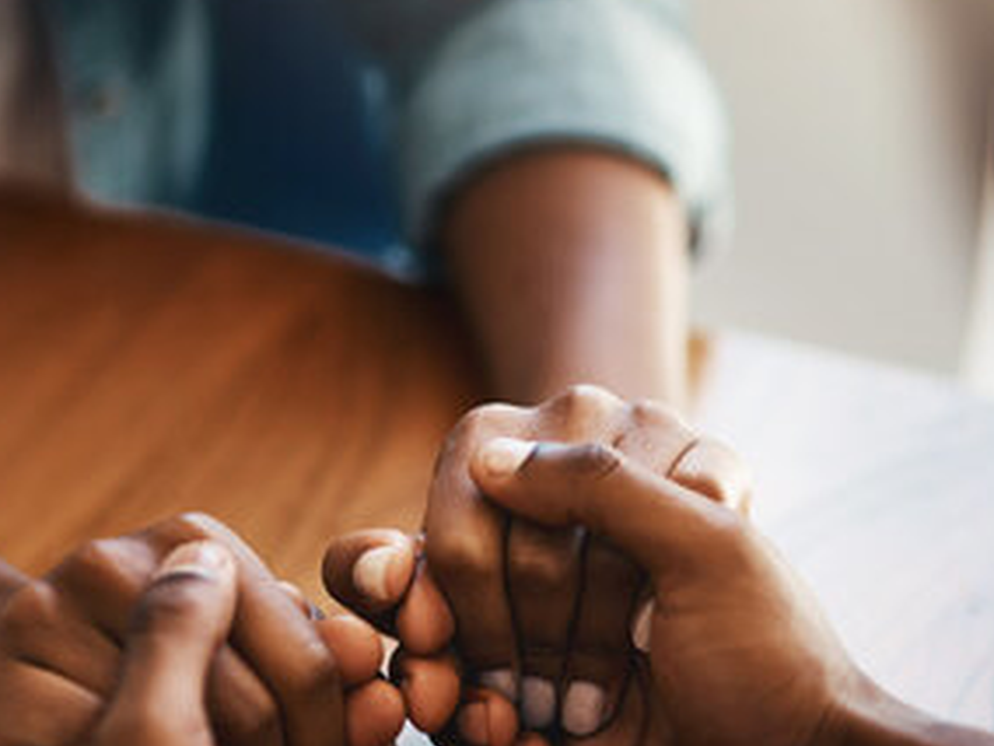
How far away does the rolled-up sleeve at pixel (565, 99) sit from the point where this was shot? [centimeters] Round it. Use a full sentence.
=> Along the camera's viewing axis, the rolled-up sleeve at pixel (565, 99) is 71 cm out.
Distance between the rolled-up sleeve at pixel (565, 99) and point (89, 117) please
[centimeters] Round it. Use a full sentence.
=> The Euclidean distance from the rolled-up sleeve at pixel (565, 99) to point (89, 117) measures 27 cm.
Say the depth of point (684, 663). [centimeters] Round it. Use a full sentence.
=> In this image, the depth of point (684, 663) is roughly 51 cm.
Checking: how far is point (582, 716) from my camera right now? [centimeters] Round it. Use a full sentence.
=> Looking through the camera, point (582, 716) is about 54 cm away.
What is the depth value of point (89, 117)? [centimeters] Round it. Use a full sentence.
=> The camera's distance to point (89, 117) comes out to 86 cm.
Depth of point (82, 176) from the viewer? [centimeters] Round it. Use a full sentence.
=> Point (82, 176) appears at a camera distance of 87 cm.
